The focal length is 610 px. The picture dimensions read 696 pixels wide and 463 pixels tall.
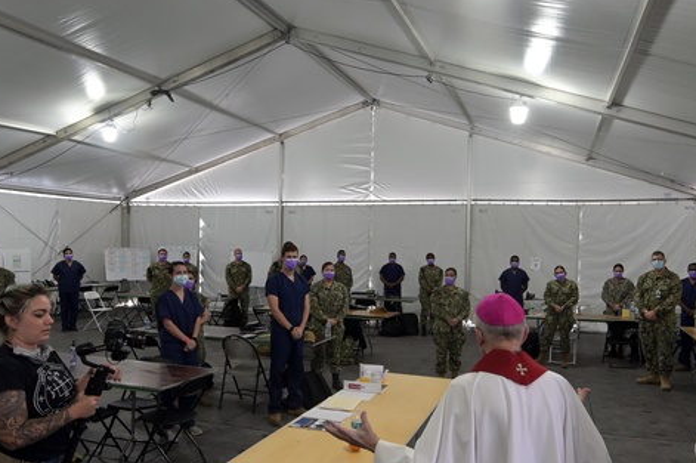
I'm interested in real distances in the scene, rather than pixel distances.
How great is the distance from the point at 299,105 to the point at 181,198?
5051mm

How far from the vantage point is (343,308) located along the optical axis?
8.49m

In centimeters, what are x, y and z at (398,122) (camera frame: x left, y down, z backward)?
(-119, -250, -1438)

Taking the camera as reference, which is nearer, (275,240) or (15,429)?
(15,429)

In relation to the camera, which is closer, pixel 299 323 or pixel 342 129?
pixel 299 323

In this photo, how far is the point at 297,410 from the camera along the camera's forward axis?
6.62 meters

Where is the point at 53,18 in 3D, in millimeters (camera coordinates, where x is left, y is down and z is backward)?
(3502, -2507, -7524)

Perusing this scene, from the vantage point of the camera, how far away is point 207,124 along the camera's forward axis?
13326 mm

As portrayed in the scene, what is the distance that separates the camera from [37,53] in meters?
8.37

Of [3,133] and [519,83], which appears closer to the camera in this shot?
[519,83]

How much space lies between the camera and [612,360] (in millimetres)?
10551

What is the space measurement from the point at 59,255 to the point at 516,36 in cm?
1288

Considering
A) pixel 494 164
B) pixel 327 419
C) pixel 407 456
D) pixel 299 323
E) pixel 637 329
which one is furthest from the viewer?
pixel 494 164

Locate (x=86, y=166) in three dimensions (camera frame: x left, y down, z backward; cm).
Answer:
(590, -141, -1400)

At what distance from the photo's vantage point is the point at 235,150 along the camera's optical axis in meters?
15.7

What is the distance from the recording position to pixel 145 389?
14.7 feet

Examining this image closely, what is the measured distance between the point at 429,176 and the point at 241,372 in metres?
7.05

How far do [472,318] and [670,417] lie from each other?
708cm

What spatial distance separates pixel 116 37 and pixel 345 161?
7.18 m

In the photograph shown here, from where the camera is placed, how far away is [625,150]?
10.5 m

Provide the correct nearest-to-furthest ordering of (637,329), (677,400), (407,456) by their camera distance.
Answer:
(407,456) < (677,400) < (637,329)

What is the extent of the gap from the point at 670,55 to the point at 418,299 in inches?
340

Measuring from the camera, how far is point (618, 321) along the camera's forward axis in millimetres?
10105
